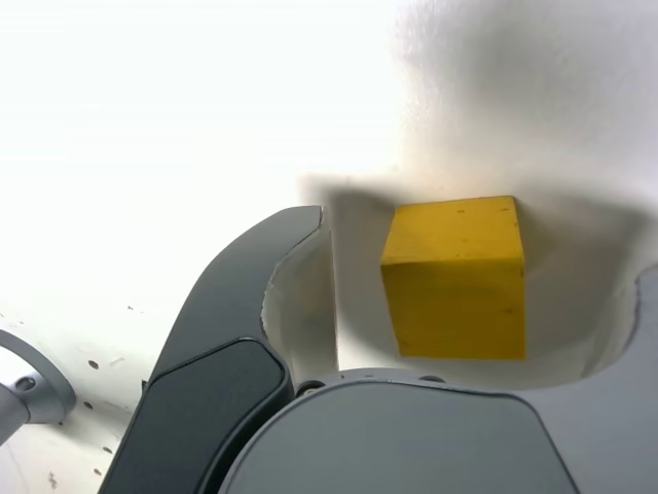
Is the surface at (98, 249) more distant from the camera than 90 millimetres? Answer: yes
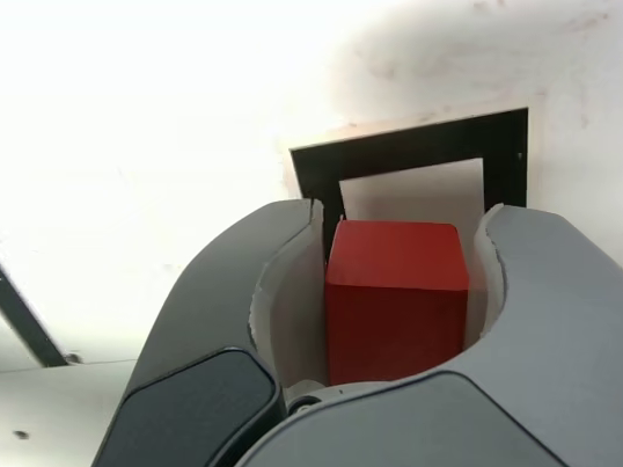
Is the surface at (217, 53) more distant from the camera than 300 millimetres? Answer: no
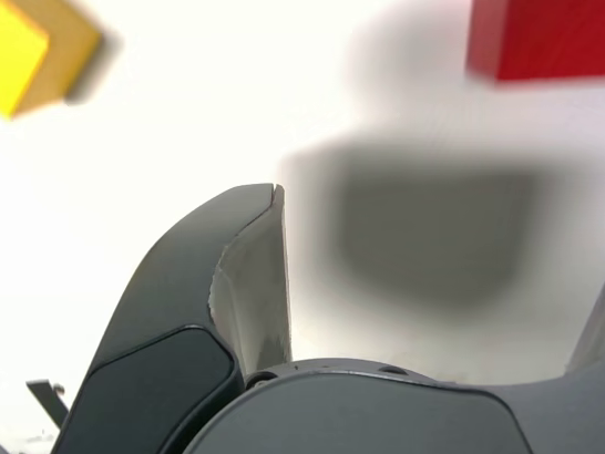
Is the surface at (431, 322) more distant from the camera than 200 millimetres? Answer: yes
